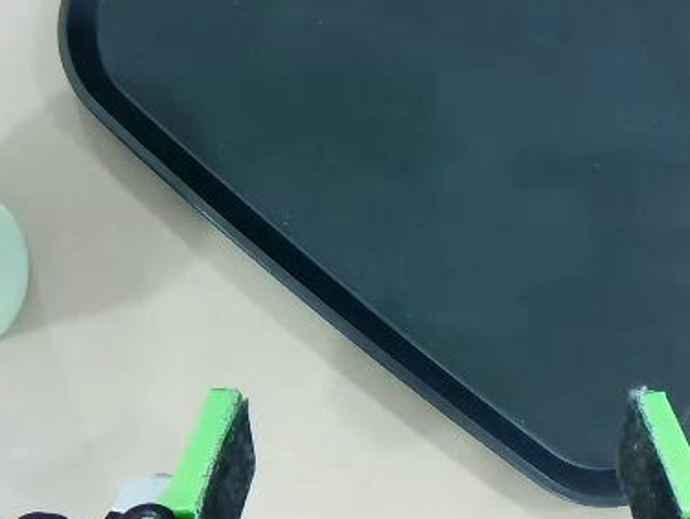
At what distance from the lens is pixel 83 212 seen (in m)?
0.26

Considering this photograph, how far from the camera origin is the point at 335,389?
262 millimetres

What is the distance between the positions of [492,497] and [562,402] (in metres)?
0.05

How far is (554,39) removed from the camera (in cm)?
27.4

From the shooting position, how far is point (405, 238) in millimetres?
264

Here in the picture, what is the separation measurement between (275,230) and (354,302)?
42mm

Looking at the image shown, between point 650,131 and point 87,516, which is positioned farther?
point 650,131

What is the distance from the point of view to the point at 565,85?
0.27 metres

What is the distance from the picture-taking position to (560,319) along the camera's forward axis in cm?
26.6

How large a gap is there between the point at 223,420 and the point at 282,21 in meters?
0.20

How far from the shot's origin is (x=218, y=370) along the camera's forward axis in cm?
26.0

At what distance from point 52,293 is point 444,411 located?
0.16 m

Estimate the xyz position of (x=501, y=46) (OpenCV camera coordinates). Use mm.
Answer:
(67, -92, 272)

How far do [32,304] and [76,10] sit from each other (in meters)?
0.12

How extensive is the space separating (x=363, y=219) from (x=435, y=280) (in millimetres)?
37

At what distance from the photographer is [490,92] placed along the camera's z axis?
0.27 m

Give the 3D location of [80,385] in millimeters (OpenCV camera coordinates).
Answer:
(-109, 52, 255)

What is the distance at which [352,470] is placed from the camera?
10.24 inches

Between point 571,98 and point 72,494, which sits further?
point 571,98

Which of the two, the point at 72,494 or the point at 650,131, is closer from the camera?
the point at 72,494

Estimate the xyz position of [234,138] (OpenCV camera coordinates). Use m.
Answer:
(-0.045, -0.048, 0.263)
